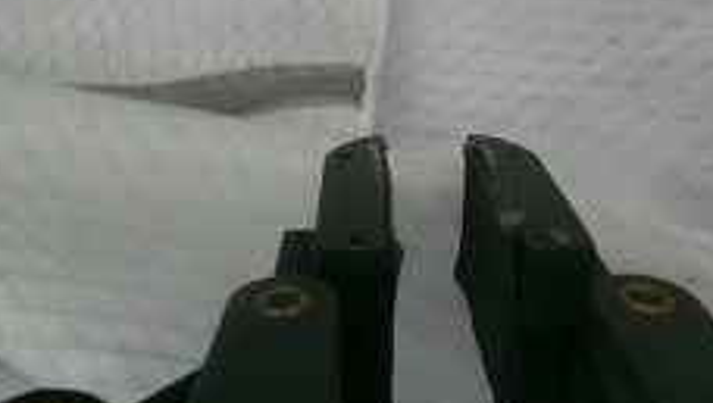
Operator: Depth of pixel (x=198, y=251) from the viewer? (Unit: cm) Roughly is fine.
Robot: 11 cm
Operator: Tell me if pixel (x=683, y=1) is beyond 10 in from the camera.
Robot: no
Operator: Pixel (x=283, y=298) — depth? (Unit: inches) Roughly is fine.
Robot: 3 in
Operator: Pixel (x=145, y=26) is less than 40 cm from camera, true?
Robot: yes
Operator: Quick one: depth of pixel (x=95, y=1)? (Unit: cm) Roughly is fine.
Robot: 17 cm
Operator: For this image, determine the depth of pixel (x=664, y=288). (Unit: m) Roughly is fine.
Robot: 0.07 m
